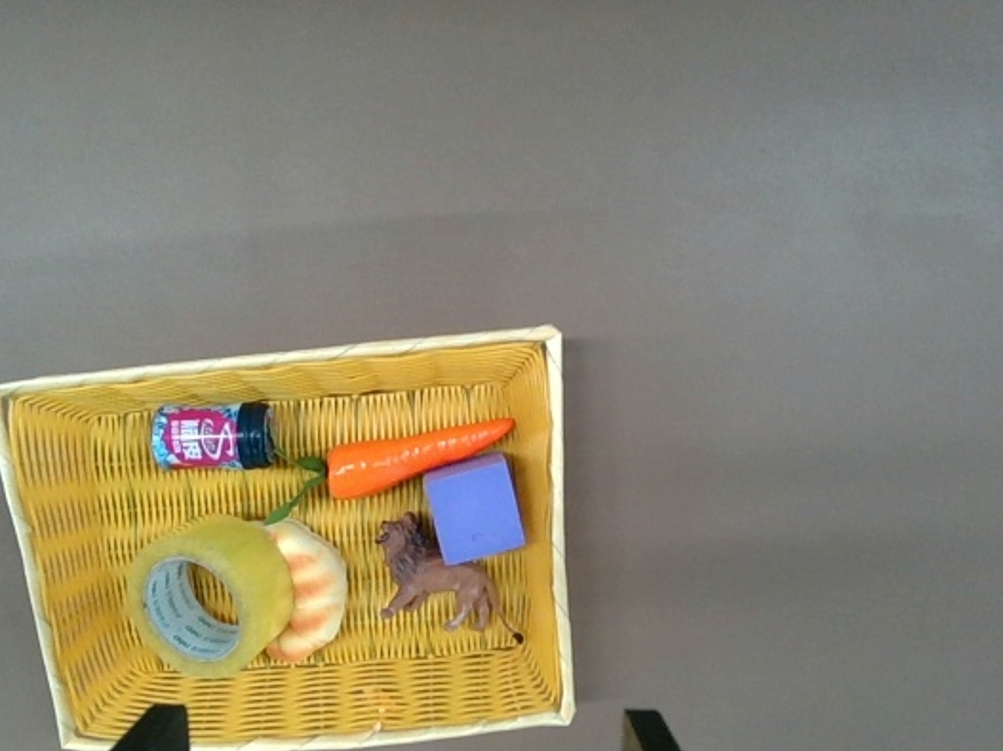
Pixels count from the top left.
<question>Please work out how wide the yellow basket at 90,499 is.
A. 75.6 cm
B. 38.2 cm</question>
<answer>B</answer>
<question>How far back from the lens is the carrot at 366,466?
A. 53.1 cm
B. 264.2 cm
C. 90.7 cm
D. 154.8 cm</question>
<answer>A</answer>
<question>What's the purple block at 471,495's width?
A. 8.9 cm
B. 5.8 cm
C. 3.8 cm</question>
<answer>B</answer>
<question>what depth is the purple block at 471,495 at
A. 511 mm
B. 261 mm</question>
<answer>A</answer>
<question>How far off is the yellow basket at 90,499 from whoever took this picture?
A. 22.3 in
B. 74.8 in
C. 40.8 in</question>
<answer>A</answer>
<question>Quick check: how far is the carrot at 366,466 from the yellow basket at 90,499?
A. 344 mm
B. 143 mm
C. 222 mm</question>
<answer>C</answer>
